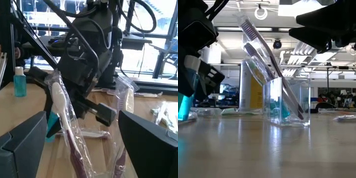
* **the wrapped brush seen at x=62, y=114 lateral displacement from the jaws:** Left 0.019 m
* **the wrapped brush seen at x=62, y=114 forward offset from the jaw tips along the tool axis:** 0.060 m
